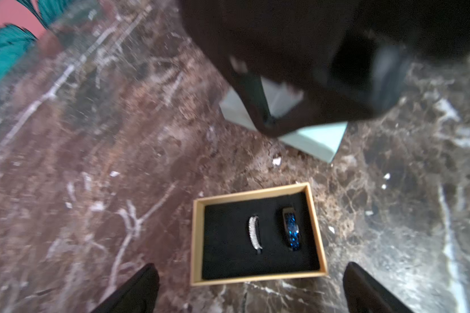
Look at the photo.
- gap between jaw tips and the lift-off lid box at (196, 244) (centimeters)? Round it. Return JSON.
- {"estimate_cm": 4}
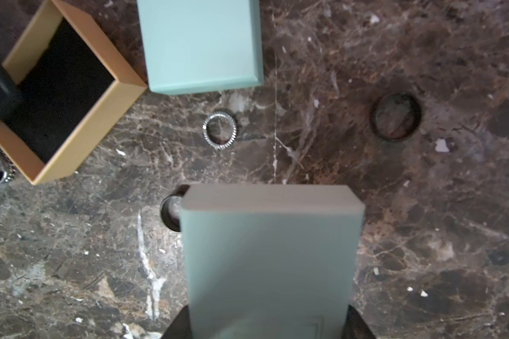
- gap between jaw tips and the printed mint-green lid at (201, 20) (centimeters)? Round it. Return JSON.
- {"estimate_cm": 11}
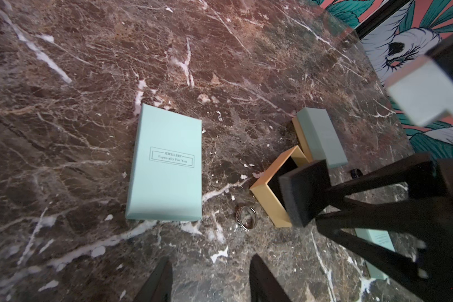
- gap between jaw tips and the labelled mint-green box at (163, 165) (centimeters)? Round it. Return JSON.
- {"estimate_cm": 7}
